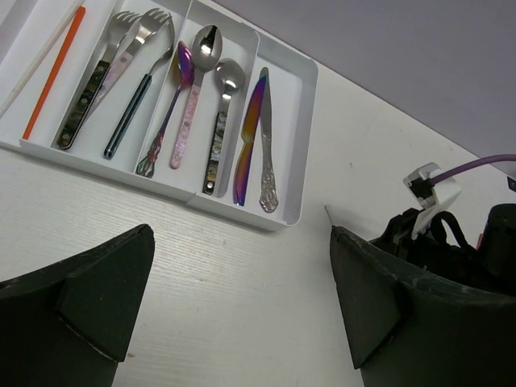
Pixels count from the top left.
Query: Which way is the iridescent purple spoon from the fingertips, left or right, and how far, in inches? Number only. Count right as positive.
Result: -3.2
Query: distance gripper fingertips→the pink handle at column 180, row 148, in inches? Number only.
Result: 10.2
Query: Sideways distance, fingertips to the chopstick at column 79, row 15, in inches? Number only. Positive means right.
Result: -8.0
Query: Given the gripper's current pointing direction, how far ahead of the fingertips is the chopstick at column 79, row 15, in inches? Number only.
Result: 12.7
